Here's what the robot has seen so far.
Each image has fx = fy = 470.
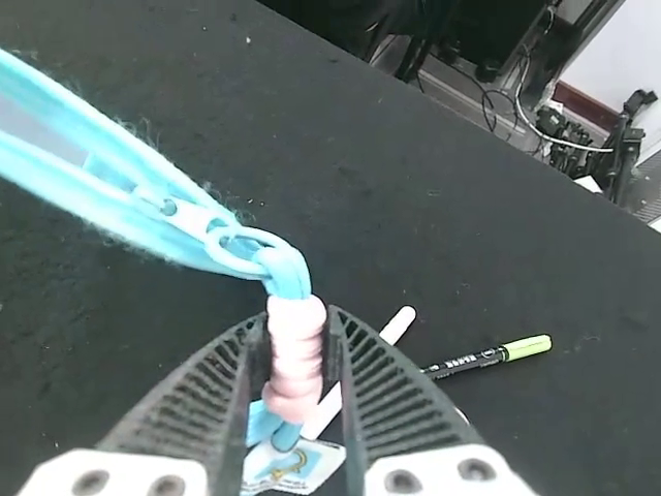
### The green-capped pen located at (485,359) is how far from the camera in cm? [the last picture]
~32.6 centimetres

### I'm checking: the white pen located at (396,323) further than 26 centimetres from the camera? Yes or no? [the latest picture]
yes

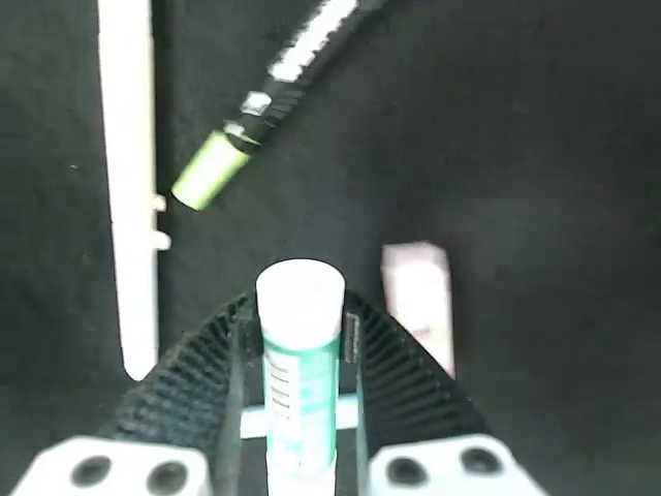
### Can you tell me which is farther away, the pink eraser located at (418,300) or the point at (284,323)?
the pink eraser located at (418,300)

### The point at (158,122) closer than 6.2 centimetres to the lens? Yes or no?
no

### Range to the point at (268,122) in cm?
~13.9 centimetres

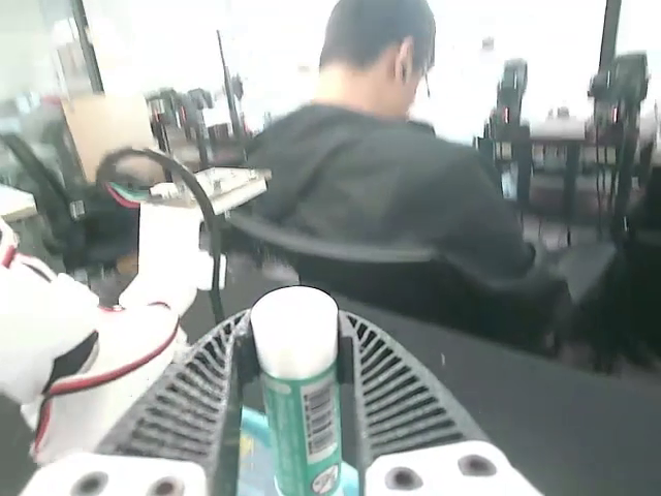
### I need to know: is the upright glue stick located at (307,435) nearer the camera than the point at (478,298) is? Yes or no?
yes

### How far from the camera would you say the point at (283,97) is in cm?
~273.8 centimetres

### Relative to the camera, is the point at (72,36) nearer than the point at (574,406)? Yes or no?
no

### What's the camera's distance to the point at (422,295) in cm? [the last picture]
~55.8 centimetres

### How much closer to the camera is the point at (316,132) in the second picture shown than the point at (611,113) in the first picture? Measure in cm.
127.1 centimetres

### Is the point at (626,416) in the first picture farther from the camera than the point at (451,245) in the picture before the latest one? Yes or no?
yes

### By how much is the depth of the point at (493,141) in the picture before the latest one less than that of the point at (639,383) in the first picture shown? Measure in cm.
20.6 centimetres

